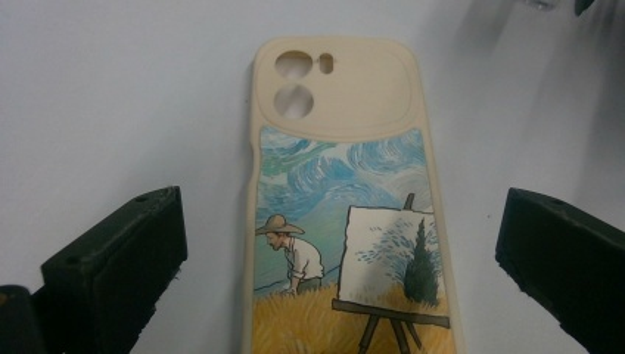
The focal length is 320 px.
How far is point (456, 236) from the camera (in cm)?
14.1
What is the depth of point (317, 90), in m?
0.150
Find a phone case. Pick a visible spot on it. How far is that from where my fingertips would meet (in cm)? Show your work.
Where the fingertips would meet: pixel (339, 198), depth ≈ 11.4 cm
Phone case: pixel (350, 292), depth ≈ 11.8 cm
Ahead = object depth - fingertip depth = 11.8 - 11.4 = 0.4 cm
Right of the fingertips ≈ 0.4 cm
Down from the fingertips ≈ 3.5 cm
Total distance = √(ahead² + right² + down²) = √(0.4² + 0.4² + 3.5²) = 3.5 cm
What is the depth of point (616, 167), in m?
0.158
